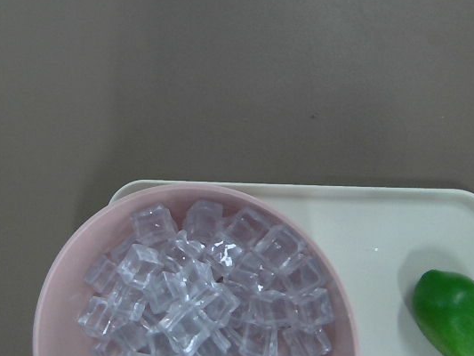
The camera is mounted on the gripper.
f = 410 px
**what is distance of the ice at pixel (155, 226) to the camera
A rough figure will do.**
It's 29 cm away.

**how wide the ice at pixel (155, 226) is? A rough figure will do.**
I'd put it at 3 cm.

